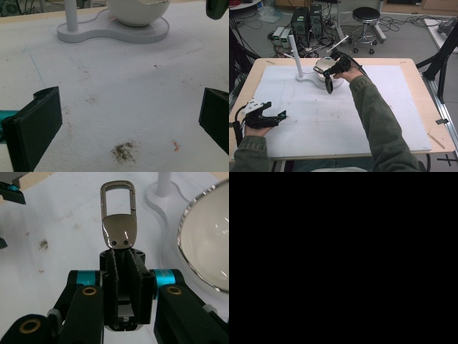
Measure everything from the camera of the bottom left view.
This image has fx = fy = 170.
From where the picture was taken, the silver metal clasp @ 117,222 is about 0.12 m away.
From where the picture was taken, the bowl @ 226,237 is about 0.25 m away.
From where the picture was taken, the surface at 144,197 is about 0.33 m away.
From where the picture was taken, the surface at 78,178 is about 0.39 m away.
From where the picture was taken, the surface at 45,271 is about 0.31 m away.
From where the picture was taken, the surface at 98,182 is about 0.37 m away.
